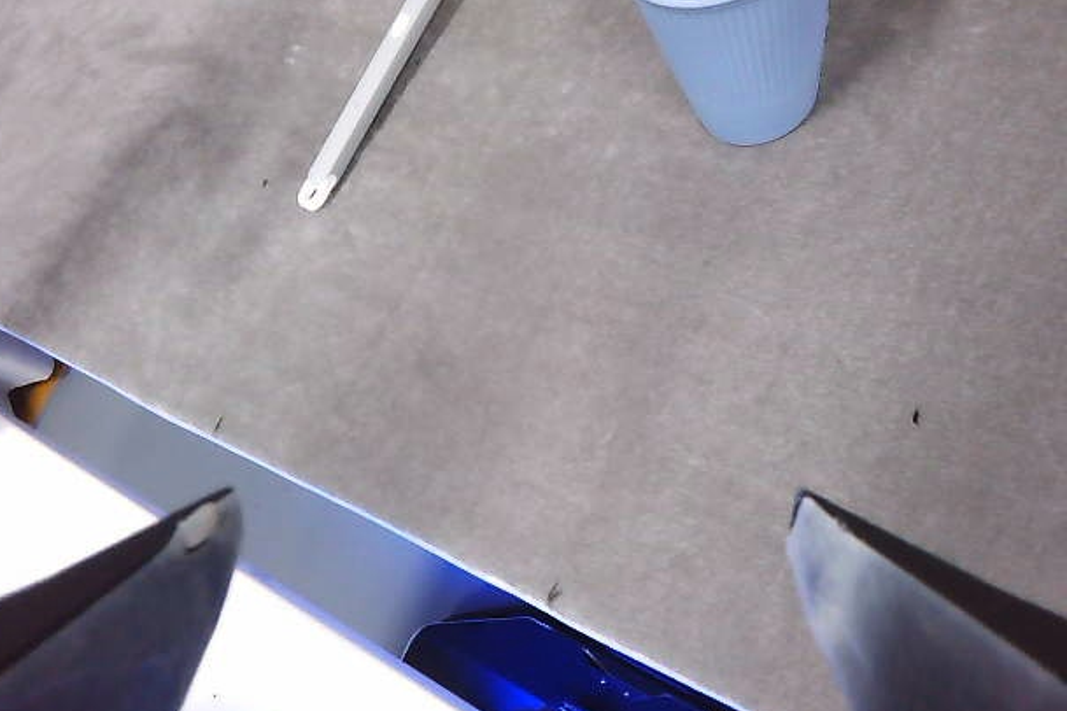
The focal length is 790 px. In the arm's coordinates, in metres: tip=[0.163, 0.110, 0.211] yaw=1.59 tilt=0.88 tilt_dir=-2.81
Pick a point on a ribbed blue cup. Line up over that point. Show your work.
Ribbed blue cup: pixel (734, 7)
Where the gripper would land: (697, 642)
Gap right in the picture ≈ 0.049 m
Gap up in the picture ≈ 0.200 m
Picture right, in the arm's axes = (cos(yaw), sin(yaw)) = (cos(1.59), sin(1.59)) = (-0.019, 1.000)
Picture up, in the arm's axes = (-sin(yaw), cos(yaw)) = (-1.000, -0.019)
Move = gap right · picture right + gap up · picture up = 0.049 · (-0.019, 1.000) + 0.200 · (-1.000, -0.019) = (-0.201, 0.045) m
New position = tip + move = (0.163, 0.110) + (-0.201, 0.045) = (-0.038, 0.155) m
Length of the move = √((-0.201)² + 0.045²) = 0.206 m
Lined up before the move (within 0.02 m)? 0.206 ≥ 0.02, so no
